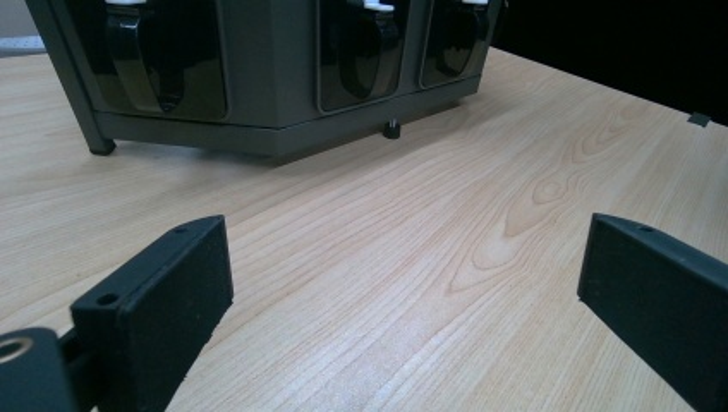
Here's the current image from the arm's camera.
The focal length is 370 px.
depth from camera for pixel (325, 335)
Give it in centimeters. 16.9 cm
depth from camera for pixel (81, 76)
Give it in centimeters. 21.7 cm
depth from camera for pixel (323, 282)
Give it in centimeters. 19.3 cm
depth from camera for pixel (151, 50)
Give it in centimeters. 18.7 cm
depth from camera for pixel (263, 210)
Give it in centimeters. 23.3 cm
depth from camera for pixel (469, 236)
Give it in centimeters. 23.7 cm
